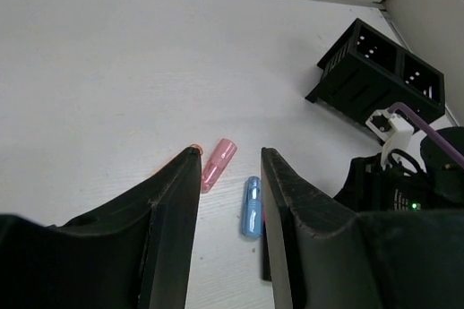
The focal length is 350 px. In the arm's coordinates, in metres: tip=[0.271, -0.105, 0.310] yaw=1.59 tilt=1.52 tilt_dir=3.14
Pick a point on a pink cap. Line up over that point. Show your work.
Pink cap: at (226, 149)
Spot straight below the gripper: (134, 282)
Gap right in the picture: about 0.094 m
Gap up in the picture: about 0.179 m
Picture right, in the arm's axes = (cos(yaw), sin(yaw)) = (cos(1.59), sin(1.59)) = (-0.019, 1.000)
Picture up, in the arm's axes = (-sin(yaw), cos(yaw)) = (-1.000, -0.019)
Move = gap right * picture right + gap up * picture up = 0.094 * (-0.019, 1.000) + 0.179 * (-1.000, -0.019) = (-0.181, 0.091) m
Target = tip + move = (0.271, -0.105) + (-0.181, 0.091) = (0.090, -0.014) m
Length of the move = sqrt((-0.181)^2 + 0.091^2) = 0.203 m
Lined up before moving (within 0.02 m)? 0.203 >= 0.02, so no
